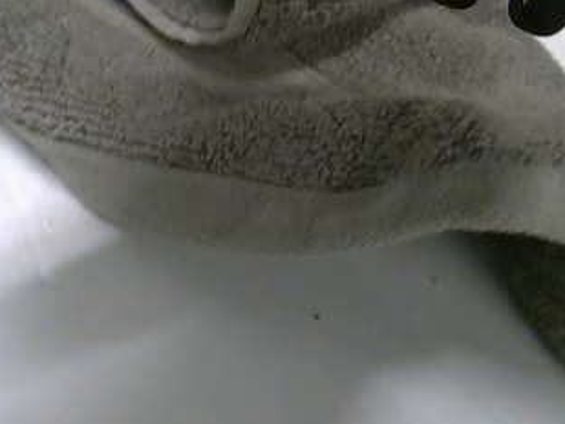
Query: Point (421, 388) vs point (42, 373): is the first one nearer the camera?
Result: no
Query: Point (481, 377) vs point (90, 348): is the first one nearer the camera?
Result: no
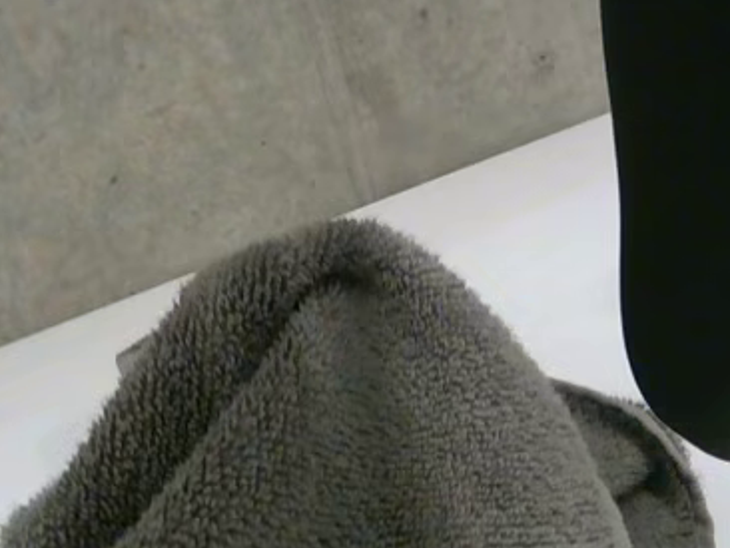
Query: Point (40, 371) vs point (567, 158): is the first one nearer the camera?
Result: yes
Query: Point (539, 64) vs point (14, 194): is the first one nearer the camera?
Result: no
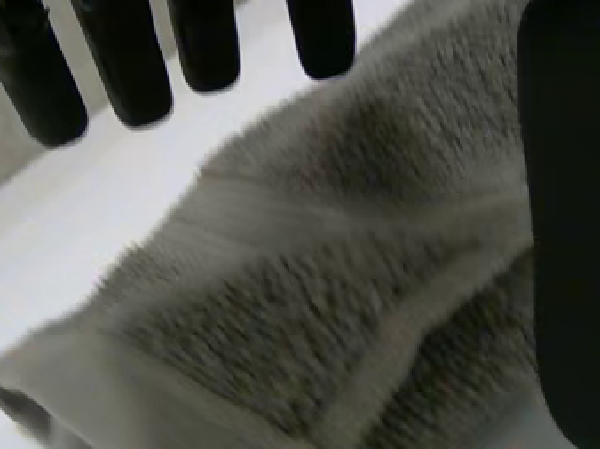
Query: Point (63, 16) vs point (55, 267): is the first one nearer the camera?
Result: no
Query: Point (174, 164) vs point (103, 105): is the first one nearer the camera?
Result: yes
